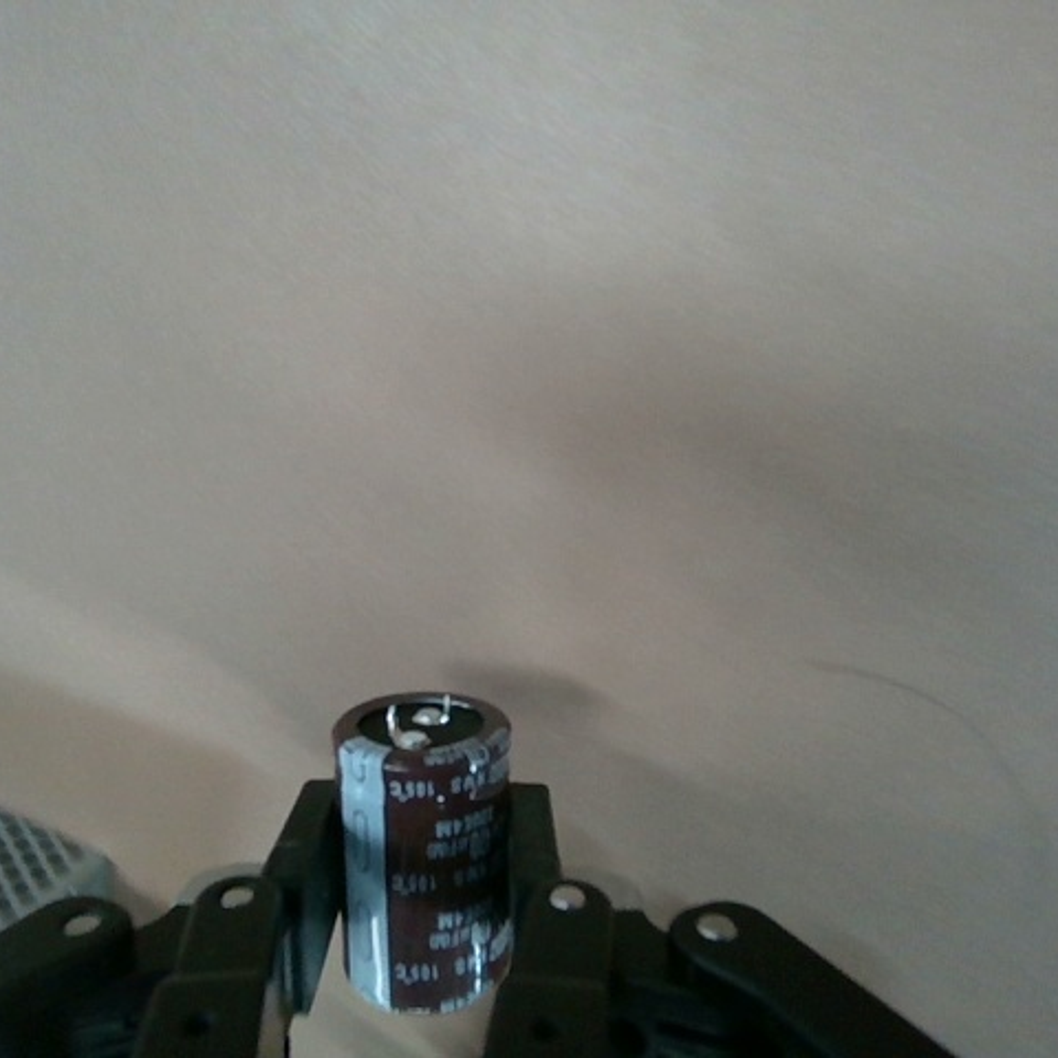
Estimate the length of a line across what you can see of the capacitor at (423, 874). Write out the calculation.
Actual size ≈ 5.5 cm
Opposite edges: (421, 693), (425, 1012)
Apparent size = √((425 - 421)² + (1012 - 693)²) = 319 px
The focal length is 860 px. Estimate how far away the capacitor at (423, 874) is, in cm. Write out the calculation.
Distance from the camera = focal length × actual size / apparent size = 860 × 5.5 / 319 = 14.8 cm
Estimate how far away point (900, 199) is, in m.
0.137
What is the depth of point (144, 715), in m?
0.211
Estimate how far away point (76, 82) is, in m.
0.168
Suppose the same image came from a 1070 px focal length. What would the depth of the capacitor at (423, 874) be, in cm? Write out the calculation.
Distance from the camera = focal length × actual size / apparent size = 1070 × 5.5 / 319 = 18.4 cm
